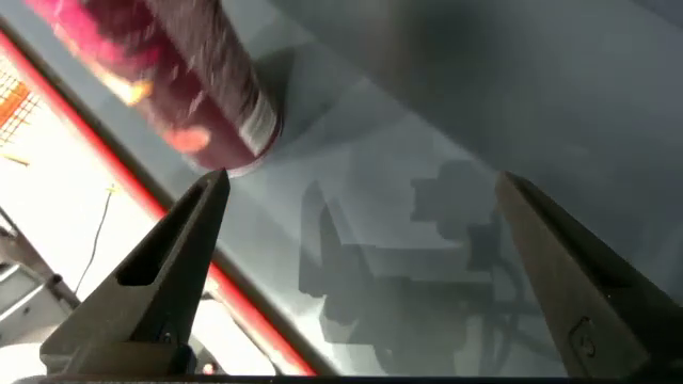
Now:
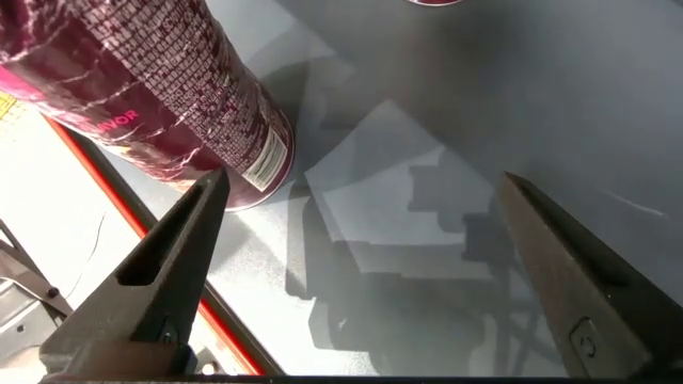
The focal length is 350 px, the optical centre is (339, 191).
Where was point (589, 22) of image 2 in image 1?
[541, 9]
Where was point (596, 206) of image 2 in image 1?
[550, 163]
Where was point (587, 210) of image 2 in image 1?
[543, 167]
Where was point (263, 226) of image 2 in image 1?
[256, 189]
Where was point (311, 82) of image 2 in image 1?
[297, 64]
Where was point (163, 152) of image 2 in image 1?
[172, 95]
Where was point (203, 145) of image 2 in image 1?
[207, 93]
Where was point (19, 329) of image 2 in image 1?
[25, 311]
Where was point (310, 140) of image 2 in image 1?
[297, 113]
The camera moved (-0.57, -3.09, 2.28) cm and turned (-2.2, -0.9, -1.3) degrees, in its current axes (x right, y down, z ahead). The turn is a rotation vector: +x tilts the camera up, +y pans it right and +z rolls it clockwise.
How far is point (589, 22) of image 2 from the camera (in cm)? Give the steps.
Same point in image 1: (541, 9)
Lens distortion: small
With the camera's turn undone = (541, 9) rotated by (2.2, 0.9, 1.3) degrees = (557, -5)
Shift in x = 557 - 589 = -32 px
Pixels from centre = 557 - 339 = 218 px
Depth = (focal length × move right - pixels from centre × move ahead) / shift = (350 × (-0.57) - 218 × 2.28) / (-32) = (-199.5 - 497.04) / (-32) = -696.54 / (-32) = 21.8 cm
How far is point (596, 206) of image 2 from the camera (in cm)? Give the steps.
Same point in image 1: (550, 163)
Lens distortion: small
With the camera's turn undone = (550, 163) rotated by (2.2, 0.9, 1.3) degrees = (559, 154)
Shift in y = 154 - 206 = -52 px
Pixels from centre = 154 - 191 = -37 px
Depth = (focal length × move down - pixels from centre × move ahead) / shift = (350 × (-3.09) - (-37) × 2.28) / (-52) = (-1081.5 - (-84.36)) / (-52) = -997.14 / (-52) = 19.2 cm
